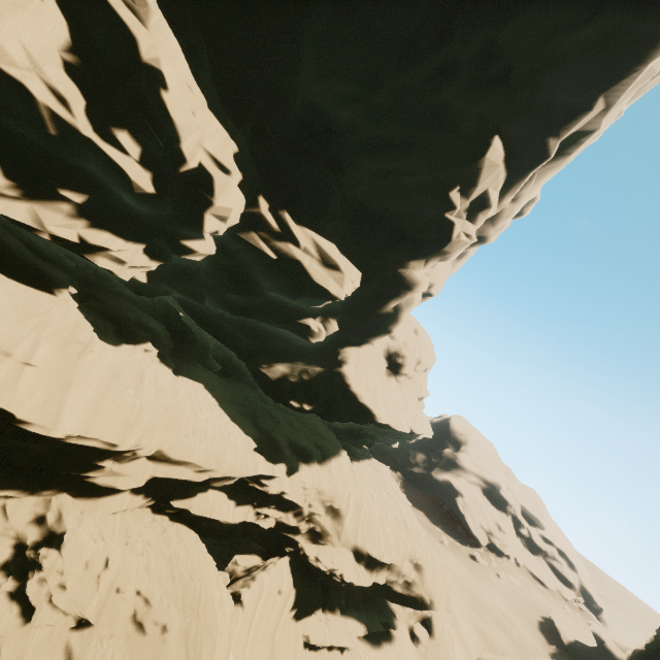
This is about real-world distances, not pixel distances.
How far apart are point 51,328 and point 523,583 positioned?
241 feet

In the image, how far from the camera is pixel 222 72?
502 inches

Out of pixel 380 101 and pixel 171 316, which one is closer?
pixel 380 101

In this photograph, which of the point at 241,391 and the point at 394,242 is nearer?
the point at 394,242

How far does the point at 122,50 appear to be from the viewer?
7941 mm

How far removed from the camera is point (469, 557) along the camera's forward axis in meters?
52.7

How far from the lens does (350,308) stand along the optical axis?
74.1 feet

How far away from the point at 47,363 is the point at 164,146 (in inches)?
279

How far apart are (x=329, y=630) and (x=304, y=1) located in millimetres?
31797

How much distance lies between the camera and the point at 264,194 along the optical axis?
47.9 ft

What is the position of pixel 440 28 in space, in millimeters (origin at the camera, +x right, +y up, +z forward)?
(4522, 12304, 13461)

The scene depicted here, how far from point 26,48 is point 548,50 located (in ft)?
63.0

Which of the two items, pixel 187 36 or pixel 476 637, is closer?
pixel 187 36

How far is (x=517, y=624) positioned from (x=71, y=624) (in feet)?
175

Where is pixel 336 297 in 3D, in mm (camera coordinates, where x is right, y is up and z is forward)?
(333, 1612, 16375)

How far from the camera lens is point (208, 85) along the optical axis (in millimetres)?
11219

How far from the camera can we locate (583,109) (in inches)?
690

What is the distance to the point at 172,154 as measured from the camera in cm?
959

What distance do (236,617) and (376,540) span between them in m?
10.4

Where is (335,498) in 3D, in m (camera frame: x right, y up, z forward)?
(0.38, -11.17, 21.86)

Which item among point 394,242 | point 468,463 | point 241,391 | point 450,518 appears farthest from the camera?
point 468,463

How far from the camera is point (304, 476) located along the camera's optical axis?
808 inches

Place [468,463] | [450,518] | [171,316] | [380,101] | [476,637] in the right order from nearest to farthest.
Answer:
[380,101] → [171,316] → [476,637] → [450,518] → [468,463]
